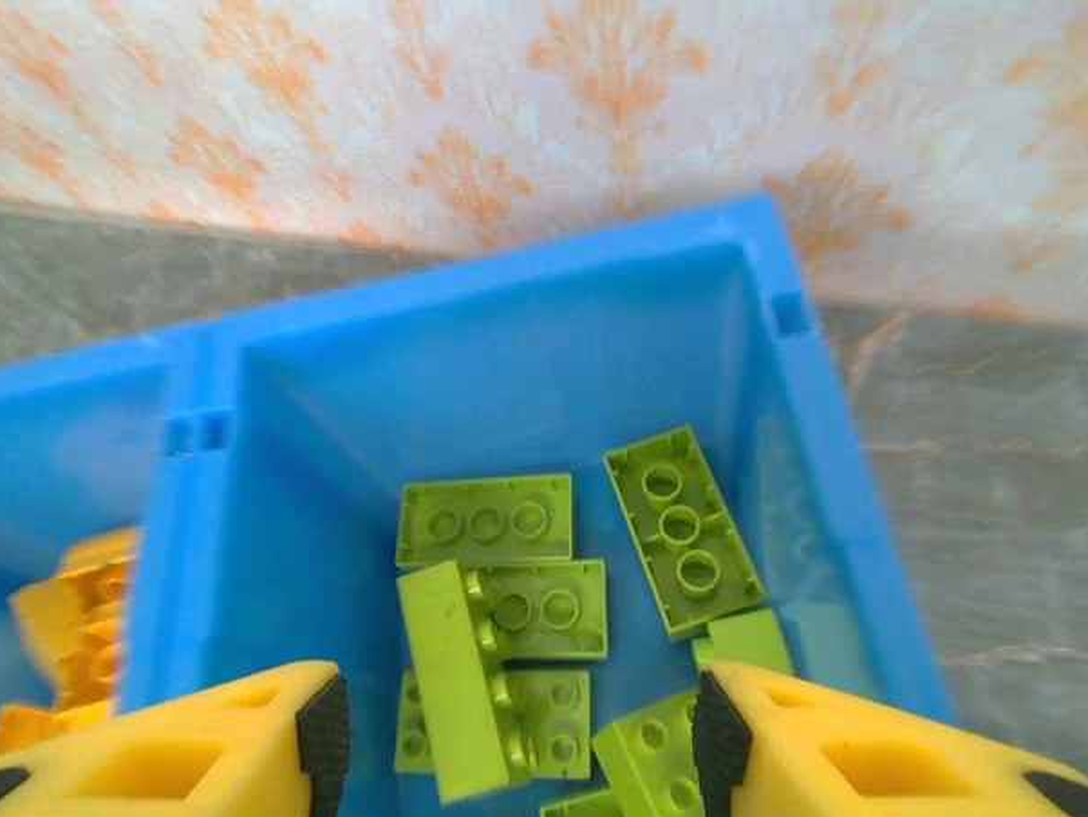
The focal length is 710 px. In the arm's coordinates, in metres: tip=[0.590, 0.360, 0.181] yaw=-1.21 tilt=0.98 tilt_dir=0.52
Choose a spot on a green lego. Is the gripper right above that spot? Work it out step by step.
Green lego: at (698, 564)
Where the gripper would land: (621, 760)
Gap right in the image: about 0.027 m
Gap up in the image: about 0.058 m
Image right, in the arm's axes = (cos(yaw), sin(yaw)) = (cos(-1.21), sin(-1.21)) = (0.353, -0.936)
Image up, in the arm's axes = (-sin(yaw), cos(yaw)) = (0.936, 0.353)
Move = gap right * image right + gap up * image up = 0.027 * (0.353, -0.936) + 0.058 * (0.936, 0.353) = (0.064, -0.005) m
New position = tip + move = (0.590, 0.360) + (0.064, -0.005) = (0.654, 0.355) m
Length of the move = sqrt(0.064^2 + (-0.005)^2) = 0.064 m
Lined up (within 0.02 m)? 0.064 >= 0.02, so no
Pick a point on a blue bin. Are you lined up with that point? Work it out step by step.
Blue bin: at (268, 432)
Where the gripper would land: (621, 760)
Gap right in the image: about -0.084 m
Gap up in the image: about 0.079 m
Image right, in the arm's axes = (cos(yaw), sin(yaw)) = (cos(-1.21), sin(-1.21)) = (0.353, -0.936)
Image up, in the arm's axes = (-sin(yaw), cos(yaw)) = (0.936, 0.353)
Move = gap right * image right + gap up * image up = -0.084 * (0.353, -0.936) + 0.079 * (0.936, 0.353) = (0.044, 0.107) m
New position = tip + move = (0.590, 0.360) + (0.044, 0.107) = (0.634, 0.467) m
Length of the move = sqrt(0.044^2 + 0.107^2) = 0.116 m
Lined up (within 0.02 m)? 0.116 >= 0.02, so no
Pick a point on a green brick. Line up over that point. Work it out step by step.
Green brick: at (481, 749)
Where the gripper would land: (621, 760)
Gap right in the image: about -0.035 m
Gap up in the image: about 0.003 m
Image right, in the arm's axes = (cos(yaw), sin(yaw)) = (cos(-1.21), sin(-1.21)) = (0.353, -0.936)
Image up, in the arm's axes = (-sin(yaw), cos(yaw)) = (0.936, 0.353)
Move = gap right * image right + gap up * image up = -0.035 * (0.353, -0.936) + 0.003 * (0.936, 0.353) = (-0.010, 0.034) m
New position = tip + move = (0.590, 0.360) + (-0.010, 0.034) = (0.580, 0.394) m
Length of the move = sqrt((-0.010)^2 + 0.034^2) = 0.035 m
Already lined up (within 0.02 m)? 0.035 >= 0.02, so no
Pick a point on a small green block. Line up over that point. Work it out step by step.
Small green block: at (514, 519)
Where the gripper would land: (621, 760)
Gap right in the image: about -0.033 m
Gap up in the image: about 0.079 m
Image right, in the arm's axes = (cos(yaw), sin(yaw)) = (cos(-1.21), sin(-1.21)) = (0.353, -0.936)
Image up, in the arm's axes = (-sin(yaw), cos(yaw)) = (0.936, 0.353)
Move = gap right * image right + gap up * image up = -0.033 * (0.353, -0.936) + 0.079 * (0.936, 0.353) = (0.062, 0.059) m
New position = tip + move = (0.590, 0.360) + (0.062, 0.059) = (0.652, 0.419) m
Length of the move = sqrt(0.062^2 + 0.059^2) = 0.086 m
Already lined up (within 0.02 m)? 0.086 >= 0.02, so no
